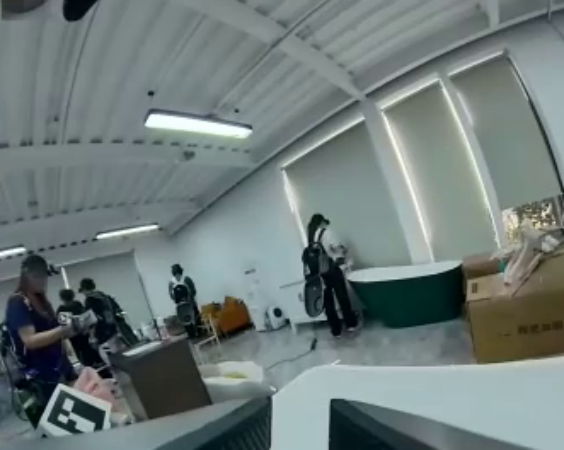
Let me know the depth of the spot at pixel (377, 159). Measure in metres. Number only. 3.23
Could you estimate how far the spot at pixel (408, 350) is from the camera (metres)? Number only. 1.92
Which sits in front relative to the camera, the spot at pixel (208, 96) or the spot at pixel (428, 384)? spot at pixel (428, 384)
distance from camera to the spot at pixel (411, 50) (metres)? Number only. 2.51
Estimate the camera's range to the spot at pixel (230, 184). Measure in metres. Number only. 4.55
Give the depth of the spot at pixel (268, 288) relative to the camera. Measure in metres. Number only. 4.56
